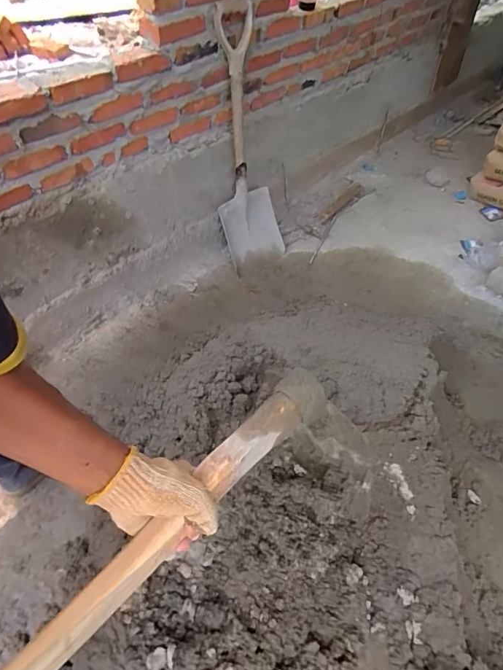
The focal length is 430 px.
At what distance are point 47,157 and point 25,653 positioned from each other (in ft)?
3.514

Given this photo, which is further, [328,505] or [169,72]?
[169,72]

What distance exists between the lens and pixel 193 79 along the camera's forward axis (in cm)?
130.8

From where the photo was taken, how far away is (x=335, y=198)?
6.377ft

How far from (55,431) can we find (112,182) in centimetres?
105.5

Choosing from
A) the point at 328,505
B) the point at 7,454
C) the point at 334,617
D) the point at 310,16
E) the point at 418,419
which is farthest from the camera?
the point at 310,16

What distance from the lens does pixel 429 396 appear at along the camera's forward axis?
1149 mm

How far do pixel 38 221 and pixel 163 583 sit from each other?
0.963 metres

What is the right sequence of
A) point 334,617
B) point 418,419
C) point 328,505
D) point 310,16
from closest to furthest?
1. point 328,505
2. point 334,617
3. point 418,419
4. point 310,16

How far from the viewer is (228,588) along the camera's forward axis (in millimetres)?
928

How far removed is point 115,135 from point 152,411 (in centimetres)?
78.2

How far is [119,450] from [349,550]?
798 millimetres

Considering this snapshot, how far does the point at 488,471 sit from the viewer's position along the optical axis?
1.215 meters

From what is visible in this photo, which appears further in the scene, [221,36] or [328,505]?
[221,36]

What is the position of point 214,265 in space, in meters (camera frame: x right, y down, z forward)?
(-0.147, -0.278, 1.713)

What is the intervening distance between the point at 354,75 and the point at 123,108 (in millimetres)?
1102

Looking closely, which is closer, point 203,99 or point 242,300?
point 203,99

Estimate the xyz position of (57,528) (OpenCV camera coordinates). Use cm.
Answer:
(-48.1, 47.8, 107.1)

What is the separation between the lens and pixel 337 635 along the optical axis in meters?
0.875

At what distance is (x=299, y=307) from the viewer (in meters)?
1.514

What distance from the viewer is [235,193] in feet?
5.150

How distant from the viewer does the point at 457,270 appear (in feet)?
5.693

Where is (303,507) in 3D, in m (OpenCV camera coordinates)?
(0.090, 0.296, 0.737)
